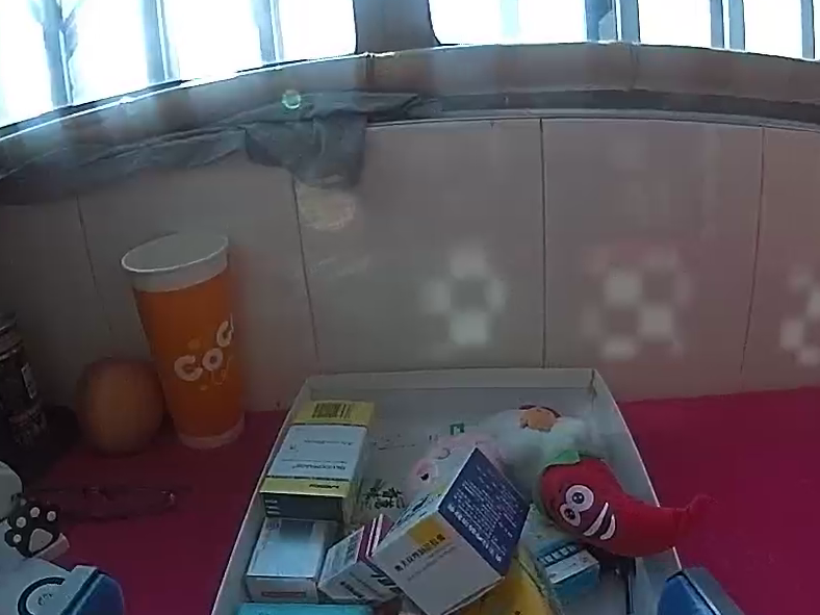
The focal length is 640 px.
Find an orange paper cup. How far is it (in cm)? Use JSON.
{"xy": [188, 356], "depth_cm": 48.6}
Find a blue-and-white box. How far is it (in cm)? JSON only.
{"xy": [452, 533], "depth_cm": 30.6}
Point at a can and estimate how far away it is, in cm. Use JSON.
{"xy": [9, 377], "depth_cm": 49.0}
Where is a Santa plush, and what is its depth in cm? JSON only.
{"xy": [540, 424], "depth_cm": 42.8}
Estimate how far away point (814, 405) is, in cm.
51.4
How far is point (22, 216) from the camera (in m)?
0.506
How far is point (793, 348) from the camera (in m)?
0.532
